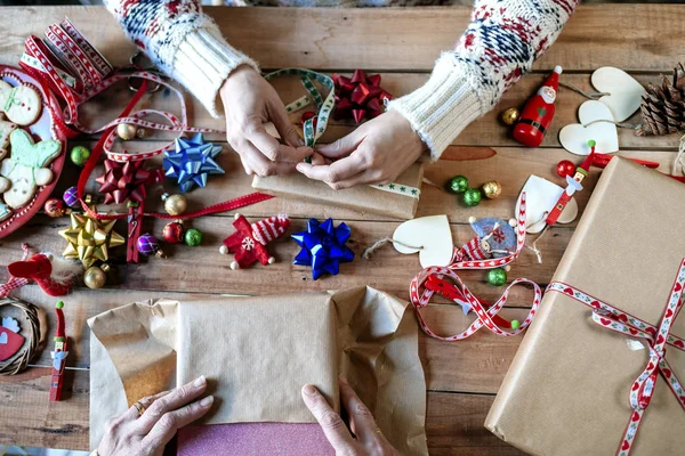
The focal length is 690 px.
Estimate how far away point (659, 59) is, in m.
0.79
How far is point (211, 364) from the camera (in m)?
0.66
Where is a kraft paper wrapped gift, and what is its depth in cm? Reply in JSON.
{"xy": [351, 195], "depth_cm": 74.4}
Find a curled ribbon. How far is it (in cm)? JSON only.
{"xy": [468, 296], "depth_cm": 73.7}
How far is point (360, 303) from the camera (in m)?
0.73
